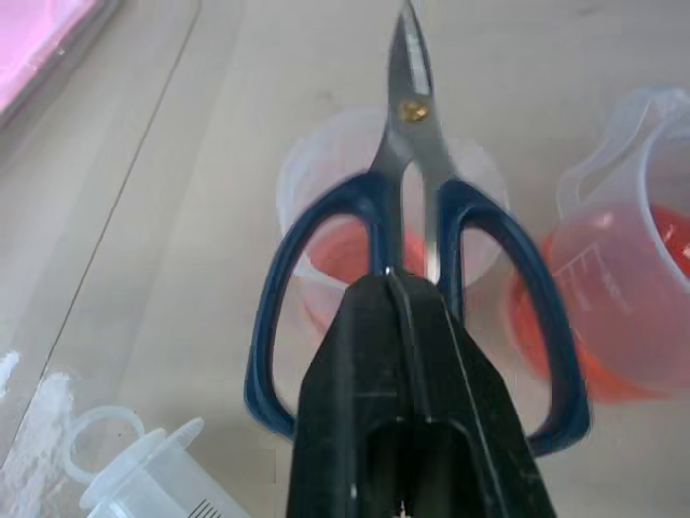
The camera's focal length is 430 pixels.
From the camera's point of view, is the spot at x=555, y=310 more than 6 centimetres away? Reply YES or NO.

YES

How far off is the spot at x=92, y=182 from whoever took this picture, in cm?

Looks like 22.9 centimetres.

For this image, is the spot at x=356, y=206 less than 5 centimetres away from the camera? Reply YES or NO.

NO

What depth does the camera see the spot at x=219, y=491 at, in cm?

Around 16.8 centimetres.

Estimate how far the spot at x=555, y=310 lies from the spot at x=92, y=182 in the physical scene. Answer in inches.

About 9.3 inches.

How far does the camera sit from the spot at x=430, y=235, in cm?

Estimated at 10.3 centimetres.

